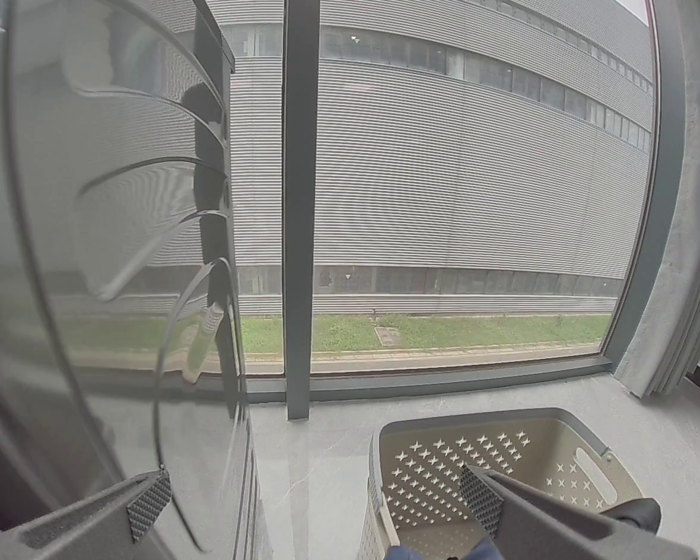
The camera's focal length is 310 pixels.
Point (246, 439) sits 18.4 in from the camera.
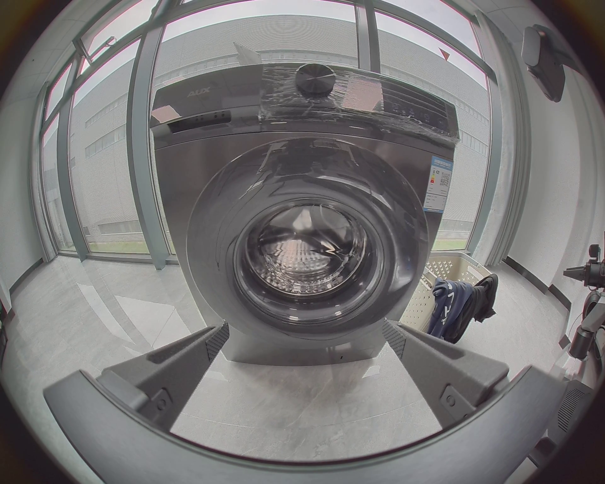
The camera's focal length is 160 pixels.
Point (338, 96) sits 7.5 in from the camera.
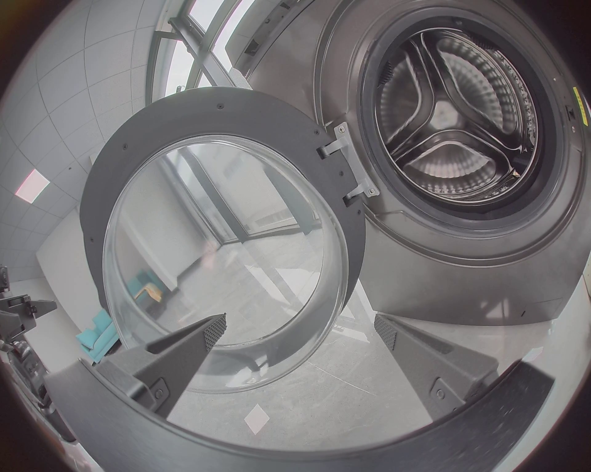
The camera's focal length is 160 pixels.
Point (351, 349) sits 16.2 in from the camera.
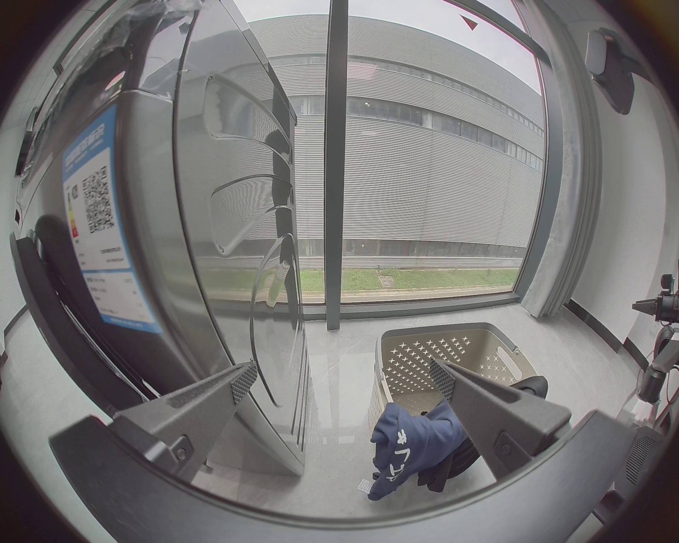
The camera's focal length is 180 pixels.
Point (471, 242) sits 37.2 in from the camera.
